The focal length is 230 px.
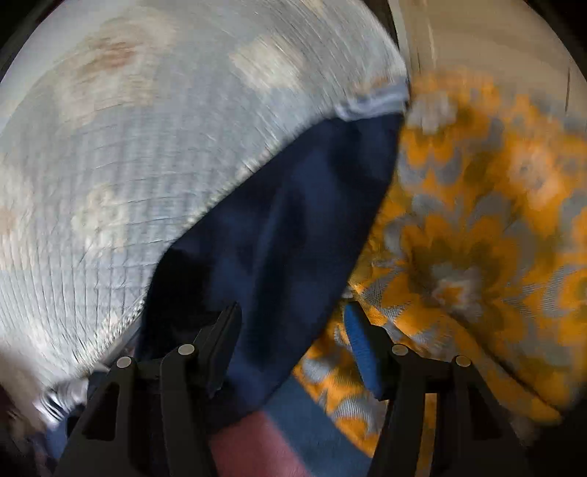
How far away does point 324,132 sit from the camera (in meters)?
0.21

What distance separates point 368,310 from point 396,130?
153 millimetres

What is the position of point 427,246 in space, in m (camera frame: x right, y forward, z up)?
(0.090, 0.132, 0.000)

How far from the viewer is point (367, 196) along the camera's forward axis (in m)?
0.16

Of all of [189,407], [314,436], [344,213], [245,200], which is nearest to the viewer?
[189,407]

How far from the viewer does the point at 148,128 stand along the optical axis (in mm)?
199

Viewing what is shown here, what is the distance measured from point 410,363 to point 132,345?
310mm

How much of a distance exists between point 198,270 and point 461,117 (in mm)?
283

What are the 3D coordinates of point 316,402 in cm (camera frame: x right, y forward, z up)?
(1.5, 11.8, -10.0)

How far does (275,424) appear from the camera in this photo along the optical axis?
0.12 m

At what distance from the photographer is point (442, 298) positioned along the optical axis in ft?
0.38

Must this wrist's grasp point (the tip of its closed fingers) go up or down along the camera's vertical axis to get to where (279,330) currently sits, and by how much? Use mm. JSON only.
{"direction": "down", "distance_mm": 20}

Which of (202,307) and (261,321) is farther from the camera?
(202,307)

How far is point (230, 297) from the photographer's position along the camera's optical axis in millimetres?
172

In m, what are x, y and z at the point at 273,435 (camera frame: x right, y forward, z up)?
(-0.014, 0.111, -0.127)

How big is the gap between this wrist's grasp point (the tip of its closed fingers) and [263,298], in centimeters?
3.7

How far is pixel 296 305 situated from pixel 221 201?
157mm

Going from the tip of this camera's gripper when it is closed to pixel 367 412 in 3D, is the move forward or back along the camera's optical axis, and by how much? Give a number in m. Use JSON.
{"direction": "back", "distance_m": 0.026}

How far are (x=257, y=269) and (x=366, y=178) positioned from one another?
112 mm

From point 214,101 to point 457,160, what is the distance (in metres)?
0.26

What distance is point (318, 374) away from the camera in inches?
5.02

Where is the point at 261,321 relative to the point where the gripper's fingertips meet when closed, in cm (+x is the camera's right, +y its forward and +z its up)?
(-2.3, 2.0, -1.6)

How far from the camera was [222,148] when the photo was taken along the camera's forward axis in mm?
241

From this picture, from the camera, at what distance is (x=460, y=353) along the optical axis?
0.295ft

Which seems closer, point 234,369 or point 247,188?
point 234,369

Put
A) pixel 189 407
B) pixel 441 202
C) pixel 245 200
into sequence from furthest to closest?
pixel 245 200, pixel 441 202, pixel 189 407
